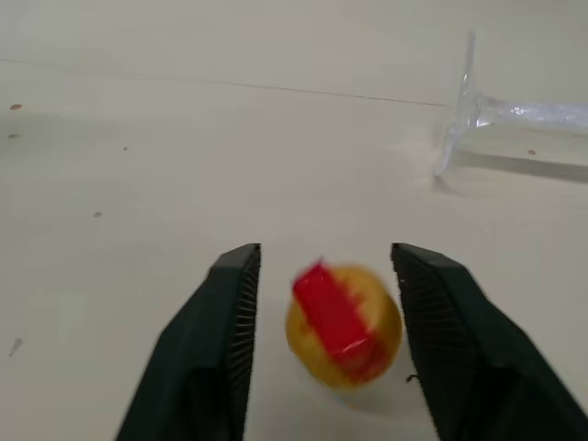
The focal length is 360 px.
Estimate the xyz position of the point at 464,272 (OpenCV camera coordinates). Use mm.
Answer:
(36, 11, 76)

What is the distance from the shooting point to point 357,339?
0.086m

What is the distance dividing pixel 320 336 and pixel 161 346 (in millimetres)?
39

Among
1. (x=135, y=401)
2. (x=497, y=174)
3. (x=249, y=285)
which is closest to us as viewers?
(x=135, y=401)

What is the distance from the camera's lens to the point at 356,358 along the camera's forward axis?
0.086 metres

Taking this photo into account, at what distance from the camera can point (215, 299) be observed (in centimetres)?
7.0

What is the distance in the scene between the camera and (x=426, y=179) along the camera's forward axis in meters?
0.194

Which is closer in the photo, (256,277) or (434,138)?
(256,277)

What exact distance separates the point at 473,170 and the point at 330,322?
14.8 cm

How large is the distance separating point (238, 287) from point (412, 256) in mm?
44

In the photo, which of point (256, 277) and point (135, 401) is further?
point (256, 277)

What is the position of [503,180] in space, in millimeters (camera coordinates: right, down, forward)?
(110, -20, 191)

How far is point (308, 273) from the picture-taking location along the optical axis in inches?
4.02

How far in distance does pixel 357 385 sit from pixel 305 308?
0.023m

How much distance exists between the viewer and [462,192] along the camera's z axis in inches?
7.34

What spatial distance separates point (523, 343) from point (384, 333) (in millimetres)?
32

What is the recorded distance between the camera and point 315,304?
9.2 cm

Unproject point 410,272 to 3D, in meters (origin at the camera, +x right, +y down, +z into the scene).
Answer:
(0.029, 0.014, 0.091)

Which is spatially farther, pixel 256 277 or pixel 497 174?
pixel 497 174

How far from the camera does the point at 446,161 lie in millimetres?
203

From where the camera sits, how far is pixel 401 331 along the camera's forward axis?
0.096 meters

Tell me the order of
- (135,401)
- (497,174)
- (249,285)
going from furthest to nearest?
(497,174)
(249,285)
(135,401)

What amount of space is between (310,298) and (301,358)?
1.6 cm
